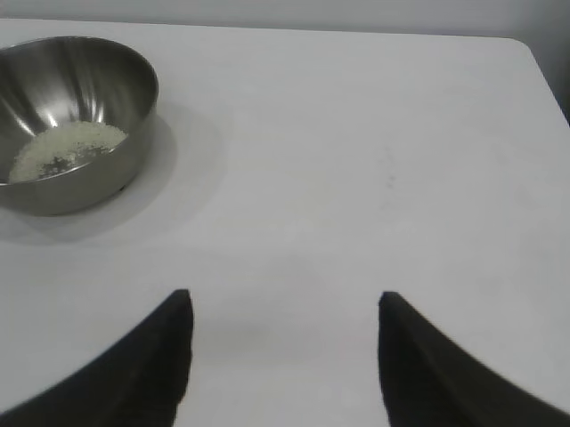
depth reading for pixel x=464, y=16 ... 67.1 cm
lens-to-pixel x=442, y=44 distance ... 64.5 cm
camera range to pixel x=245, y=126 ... 53.2 cm
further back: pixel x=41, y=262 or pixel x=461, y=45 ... pixel x=461, y=45
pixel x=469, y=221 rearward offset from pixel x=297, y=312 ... 6.0 cm
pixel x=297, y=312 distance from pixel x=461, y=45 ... 46.9 cm
